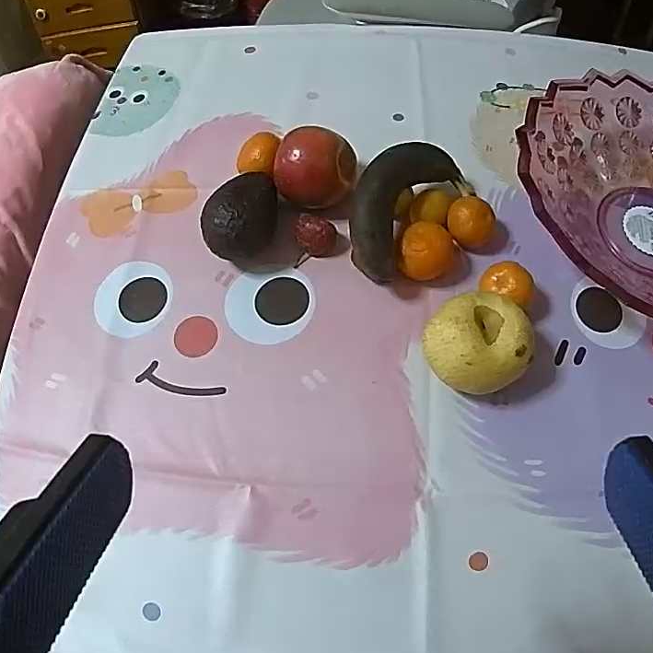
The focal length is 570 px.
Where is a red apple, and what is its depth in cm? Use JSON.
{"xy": [315, 166], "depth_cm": 42.3}
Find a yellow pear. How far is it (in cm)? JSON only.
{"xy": [478, 343], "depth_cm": 34.1}
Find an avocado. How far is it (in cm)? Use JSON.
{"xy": [239, 219], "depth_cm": 40.5}
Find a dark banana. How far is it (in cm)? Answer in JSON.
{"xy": [386, 207], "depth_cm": 40.2}
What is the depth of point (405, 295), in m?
0.43
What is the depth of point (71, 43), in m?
1.39
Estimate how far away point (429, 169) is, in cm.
43.5
